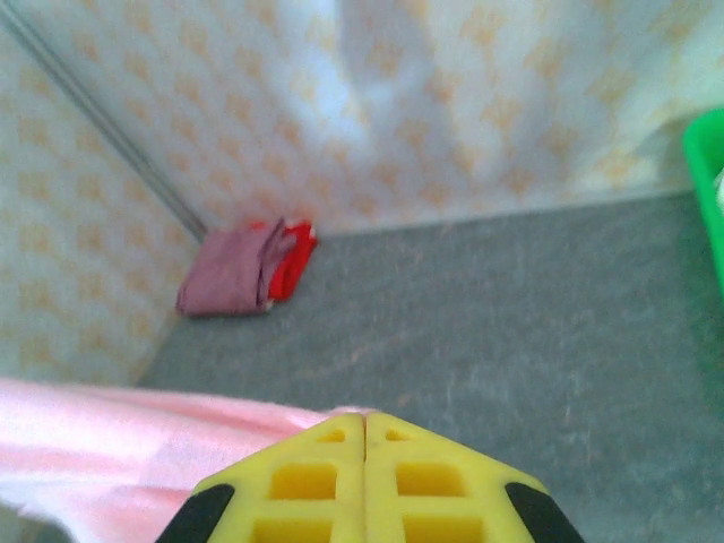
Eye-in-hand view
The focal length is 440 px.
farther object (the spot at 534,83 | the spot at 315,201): The spot at 315,201
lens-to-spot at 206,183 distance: 939 mm
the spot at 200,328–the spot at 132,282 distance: 189 mm
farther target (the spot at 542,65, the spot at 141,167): The spot at 141,167
